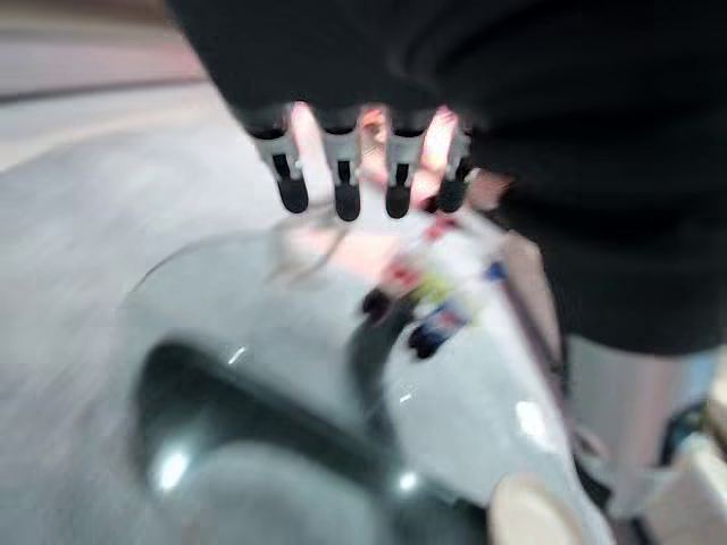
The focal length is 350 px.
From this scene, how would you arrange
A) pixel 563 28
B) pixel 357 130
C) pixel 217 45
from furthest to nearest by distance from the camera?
pixel 357 130 → pixel 217 45 → pixel 563 28

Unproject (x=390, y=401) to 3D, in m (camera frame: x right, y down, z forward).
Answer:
(0.029, 0.167, 0.551)

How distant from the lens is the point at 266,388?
0.446m

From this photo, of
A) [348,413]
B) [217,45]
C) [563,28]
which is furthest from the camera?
[348,413]

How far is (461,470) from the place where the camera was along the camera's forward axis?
0.533 metres

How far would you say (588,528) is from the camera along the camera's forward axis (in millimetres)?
577

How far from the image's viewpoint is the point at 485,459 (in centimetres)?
58.1

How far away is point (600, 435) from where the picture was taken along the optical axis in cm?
6.4

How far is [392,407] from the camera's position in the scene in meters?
0.545

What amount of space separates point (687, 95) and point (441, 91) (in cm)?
3.4

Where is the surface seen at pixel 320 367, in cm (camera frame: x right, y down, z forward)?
(-7.5, 10.8, 52.0)

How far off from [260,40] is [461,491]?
566 mm

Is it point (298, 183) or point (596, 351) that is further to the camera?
point (298, 183)

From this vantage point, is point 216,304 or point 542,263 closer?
point 542,263

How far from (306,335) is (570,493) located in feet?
1.809

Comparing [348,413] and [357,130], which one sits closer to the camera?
[357,130]

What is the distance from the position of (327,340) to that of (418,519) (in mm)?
273

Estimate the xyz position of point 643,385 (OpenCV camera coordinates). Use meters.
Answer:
(0.042, 0.014, 0.054)

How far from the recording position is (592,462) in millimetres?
69

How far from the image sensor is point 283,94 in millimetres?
83

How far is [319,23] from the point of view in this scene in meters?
0.062

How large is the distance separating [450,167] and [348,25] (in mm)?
95
